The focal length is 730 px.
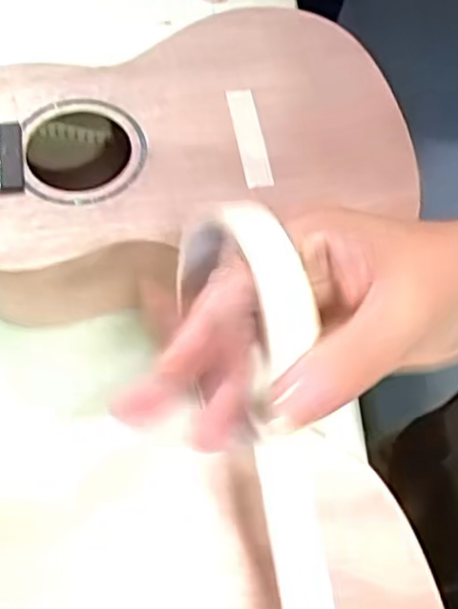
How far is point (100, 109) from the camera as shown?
42.5 cm

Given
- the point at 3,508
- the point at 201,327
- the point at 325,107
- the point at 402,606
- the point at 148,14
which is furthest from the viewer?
the point at 148,14

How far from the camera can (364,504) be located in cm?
32.1

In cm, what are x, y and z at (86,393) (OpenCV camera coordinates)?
(-8.1, 5.0, 40.6)

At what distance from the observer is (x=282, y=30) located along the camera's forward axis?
1.513ft

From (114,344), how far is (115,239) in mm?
74

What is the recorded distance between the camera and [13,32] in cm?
57.6

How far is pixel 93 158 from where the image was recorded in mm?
488

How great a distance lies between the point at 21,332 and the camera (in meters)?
0.419

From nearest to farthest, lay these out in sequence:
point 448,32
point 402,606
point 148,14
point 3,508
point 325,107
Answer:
point 402,606, point 3,508, point 325,107, point 148,14, point 448,32

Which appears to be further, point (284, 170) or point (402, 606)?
point (284, 170)

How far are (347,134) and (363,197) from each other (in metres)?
0.041

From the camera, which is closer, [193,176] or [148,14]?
[193,176]

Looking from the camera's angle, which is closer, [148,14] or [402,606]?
[402,606]

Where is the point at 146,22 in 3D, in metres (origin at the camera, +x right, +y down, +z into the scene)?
(-0.065, -0.219, 0.563)

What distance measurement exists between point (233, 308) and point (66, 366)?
0.215 m

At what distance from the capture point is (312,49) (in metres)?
0.456

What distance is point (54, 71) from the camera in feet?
1.408

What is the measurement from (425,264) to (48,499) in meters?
0.244

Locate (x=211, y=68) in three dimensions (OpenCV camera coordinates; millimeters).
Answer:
(-11, -142, 439)

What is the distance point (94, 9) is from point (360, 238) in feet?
1.368

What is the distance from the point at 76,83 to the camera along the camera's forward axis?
0.428 metres

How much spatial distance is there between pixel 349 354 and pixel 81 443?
21.8 cm
